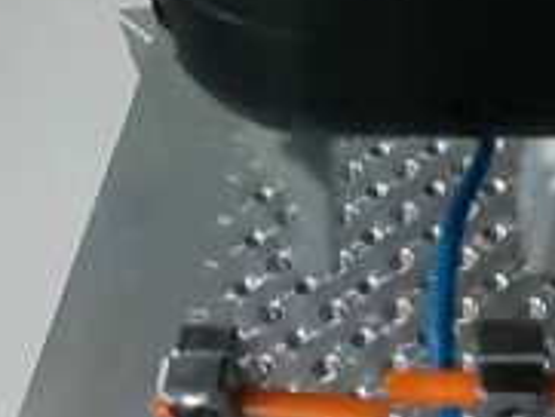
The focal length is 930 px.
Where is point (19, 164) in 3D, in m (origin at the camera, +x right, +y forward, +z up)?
(-0.386, 1.449, 0.067)

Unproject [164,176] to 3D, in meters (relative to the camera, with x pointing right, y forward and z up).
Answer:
(-0.041, 0.342, 0.012)

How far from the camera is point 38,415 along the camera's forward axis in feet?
0.938

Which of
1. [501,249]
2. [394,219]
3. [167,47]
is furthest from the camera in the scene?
[167,47]

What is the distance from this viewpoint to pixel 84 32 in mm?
1622

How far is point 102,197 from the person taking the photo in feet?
1.121

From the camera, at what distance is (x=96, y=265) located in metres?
0.320

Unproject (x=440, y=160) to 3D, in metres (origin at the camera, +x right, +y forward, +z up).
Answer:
(0.056, 0.316, 0.016)

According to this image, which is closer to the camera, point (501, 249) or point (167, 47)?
point (501, 249)

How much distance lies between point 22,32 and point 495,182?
1475 millimetres

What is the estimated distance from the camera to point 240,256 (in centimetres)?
30.7

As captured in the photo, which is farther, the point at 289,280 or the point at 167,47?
the point at 167,47

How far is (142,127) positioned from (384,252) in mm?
119

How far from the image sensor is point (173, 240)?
0.319m

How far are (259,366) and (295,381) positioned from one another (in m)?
0.013

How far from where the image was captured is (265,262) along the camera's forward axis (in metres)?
0.303

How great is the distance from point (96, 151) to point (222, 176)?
1126 mm

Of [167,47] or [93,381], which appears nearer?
[93,381]

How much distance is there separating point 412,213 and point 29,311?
1.043 m

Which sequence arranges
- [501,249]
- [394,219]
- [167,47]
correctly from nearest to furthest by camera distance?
[501,249] → [394,219] → [167,47]

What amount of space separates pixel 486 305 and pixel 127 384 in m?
0.110

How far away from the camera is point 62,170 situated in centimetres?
142.0

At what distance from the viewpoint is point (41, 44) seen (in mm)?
1625
